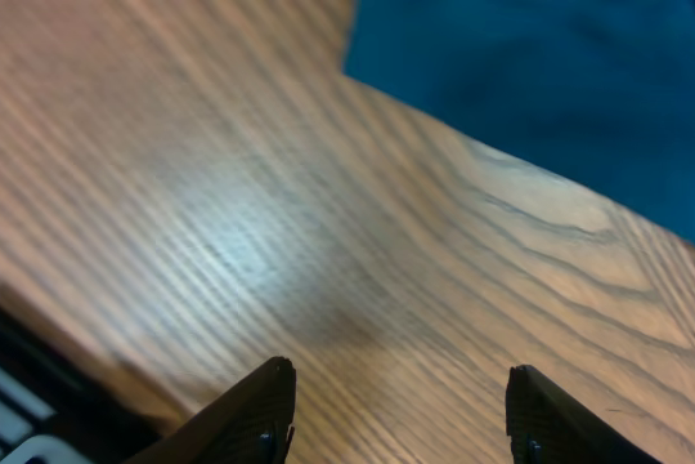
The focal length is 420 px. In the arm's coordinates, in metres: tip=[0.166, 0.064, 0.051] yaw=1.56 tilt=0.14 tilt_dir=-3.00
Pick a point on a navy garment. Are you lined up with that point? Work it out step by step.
Navy garment: pixel (644, 94)
Going straight down, the gripper lands at: (405, 269)
Offset right in the picture ≈ 0.076 m
Offset up in the picture ≈ 0.064 m
Picture right, in the arm's axes = (cos(yaw), sin(yaw)) = (cos(1.56), sin(1.56)) = (0.011, 1.000)
Picture up, in the arm's axes = (-sin(yaw), cos(yaw)) = (-1.000, 0.011)
Move = offset right * picture right + offset up * picture up = 0.076 * (0.011, 1.000) + 0.064 * (-1.000, 0.011) = (-0.063, 0.077) m
New position = tip + move = (0.166, 0.064) + (-0.063, 0.077) = (0.103, 0.141) m
Length of the move = sqrt((-0.063)^2 + 0.077^2) = 0.099 m
Lined up (within 0.02 m)? 0.099 >= 0.02, so no
